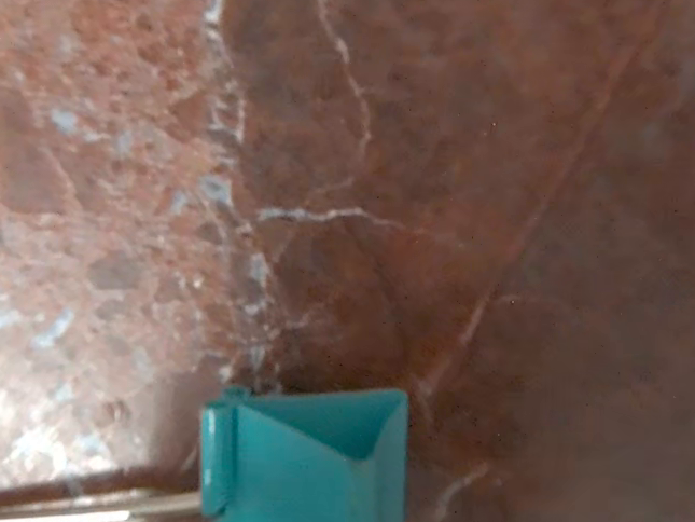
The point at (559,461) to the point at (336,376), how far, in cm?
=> 3.3 centimetres
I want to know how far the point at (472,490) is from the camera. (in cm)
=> 10.8 centimetres
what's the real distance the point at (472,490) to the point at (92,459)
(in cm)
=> 5.5 centimetres
